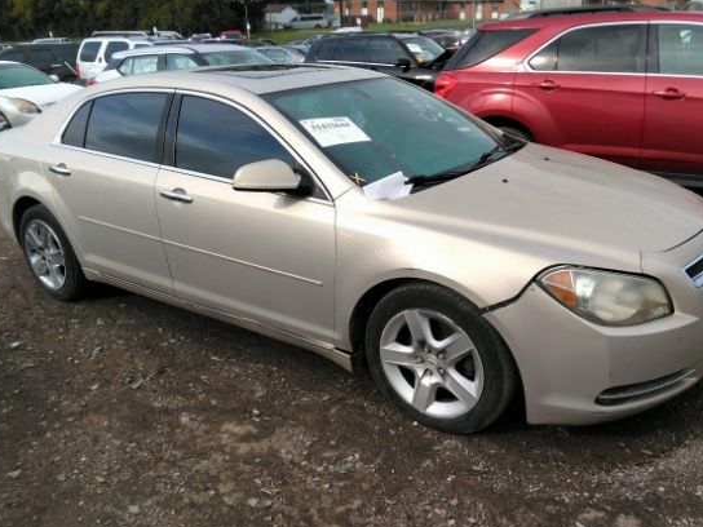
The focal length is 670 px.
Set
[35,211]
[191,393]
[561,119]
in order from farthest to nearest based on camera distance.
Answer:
1. [561,119]
2. [35,211]
3. [191,393]

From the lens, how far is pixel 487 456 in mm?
2740

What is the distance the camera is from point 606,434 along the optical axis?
111 inches

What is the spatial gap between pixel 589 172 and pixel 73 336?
124 inches

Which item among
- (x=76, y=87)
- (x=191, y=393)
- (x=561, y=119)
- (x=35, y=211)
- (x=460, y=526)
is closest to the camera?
(x=460, y=526)

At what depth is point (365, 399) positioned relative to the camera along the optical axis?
3.23m

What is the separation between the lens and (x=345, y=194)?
2959 mm

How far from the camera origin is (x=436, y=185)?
310cm

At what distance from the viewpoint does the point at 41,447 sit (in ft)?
9.93

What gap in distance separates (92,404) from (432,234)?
1919 millimetres

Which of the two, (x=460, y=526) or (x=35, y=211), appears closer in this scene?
(x=460, y=526)

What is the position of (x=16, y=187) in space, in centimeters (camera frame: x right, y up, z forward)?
(-222, 50, 450)

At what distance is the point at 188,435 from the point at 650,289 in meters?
2.07

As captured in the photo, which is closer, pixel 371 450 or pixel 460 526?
pixel 460 526

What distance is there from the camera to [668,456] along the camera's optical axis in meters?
2.66

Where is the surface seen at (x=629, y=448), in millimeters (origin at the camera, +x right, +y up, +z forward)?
(1155, -769, 2720)

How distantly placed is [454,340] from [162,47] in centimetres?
1044

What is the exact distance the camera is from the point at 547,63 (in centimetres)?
607

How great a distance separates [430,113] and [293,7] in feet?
229

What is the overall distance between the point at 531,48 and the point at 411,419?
4379 mm

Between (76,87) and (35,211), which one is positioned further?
(76,87)

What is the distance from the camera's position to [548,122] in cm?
600

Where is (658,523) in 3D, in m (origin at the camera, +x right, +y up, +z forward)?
(1.09, -0.92, 2.32)
